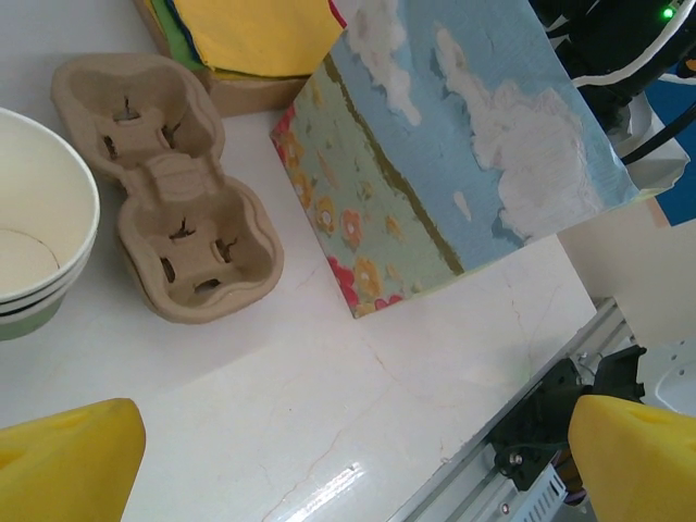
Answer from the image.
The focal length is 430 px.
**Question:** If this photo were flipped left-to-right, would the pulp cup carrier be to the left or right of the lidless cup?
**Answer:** left

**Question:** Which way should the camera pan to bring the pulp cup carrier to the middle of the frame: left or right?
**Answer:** left

